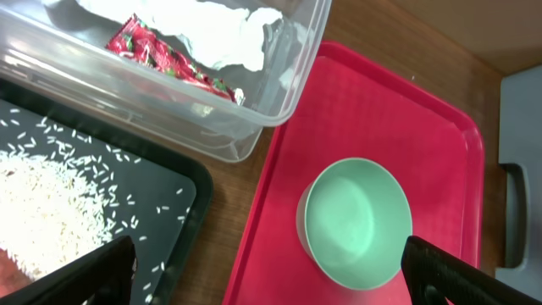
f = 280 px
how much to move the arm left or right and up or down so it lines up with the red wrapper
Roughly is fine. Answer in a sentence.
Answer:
Jog 13 centimetres left and 5 centimetres up.
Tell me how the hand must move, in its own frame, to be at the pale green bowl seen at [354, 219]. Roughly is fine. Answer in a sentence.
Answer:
It's 9 centimetres right, 13 centimetres down and 17 centimetres forward.
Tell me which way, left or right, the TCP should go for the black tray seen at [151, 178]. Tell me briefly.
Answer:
Left, I think.
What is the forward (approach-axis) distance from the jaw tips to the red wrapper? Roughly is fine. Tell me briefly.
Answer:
Estimated 20 centimetres.
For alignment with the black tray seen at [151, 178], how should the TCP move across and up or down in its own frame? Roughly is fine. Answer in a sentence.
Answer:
To line the gripper up with the black tray seen at [151, 178] in its own frame, it should move 11 centimetres left and 6 centimetres down.
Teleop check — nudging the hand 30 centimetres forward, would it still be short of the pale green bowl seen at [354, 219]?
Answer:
nope
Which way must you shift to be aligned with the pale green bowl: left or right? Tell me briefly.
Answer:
right
